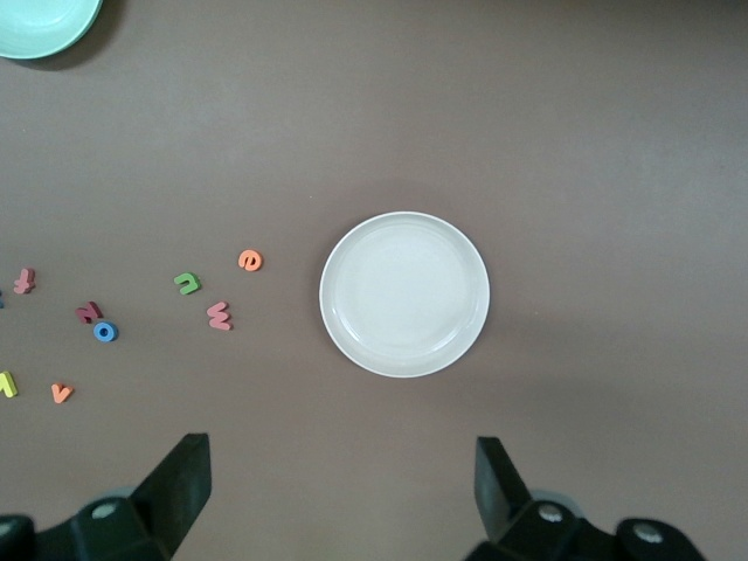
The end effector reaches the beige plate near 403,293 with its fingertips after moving 4.7 cm to the right, 0.1 cm up and 38.6 cm forward.
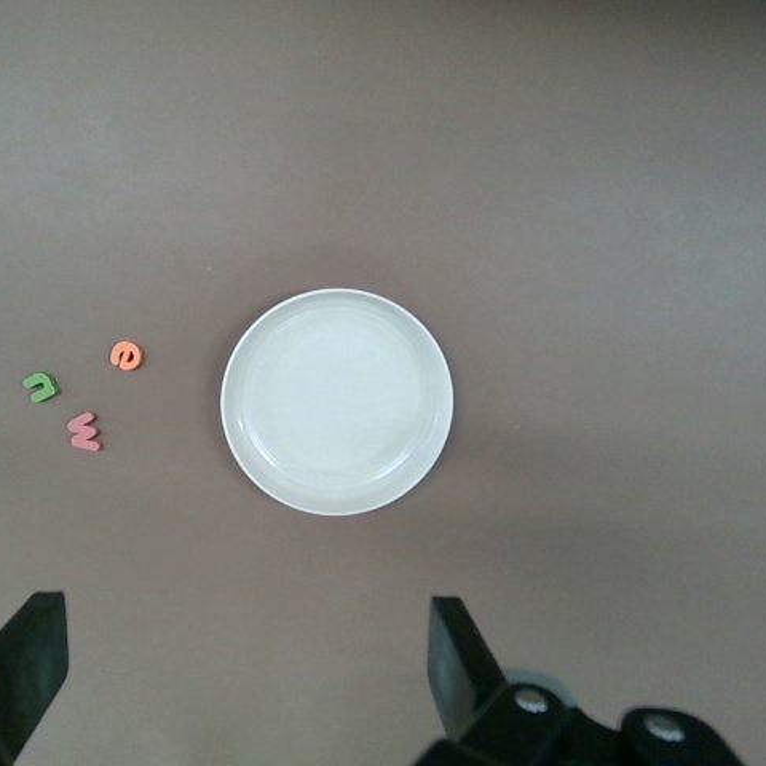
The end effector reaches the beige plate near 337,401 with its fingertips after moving 5.2 cm to the right, 0.1 cm up and 38.6 cm forward.
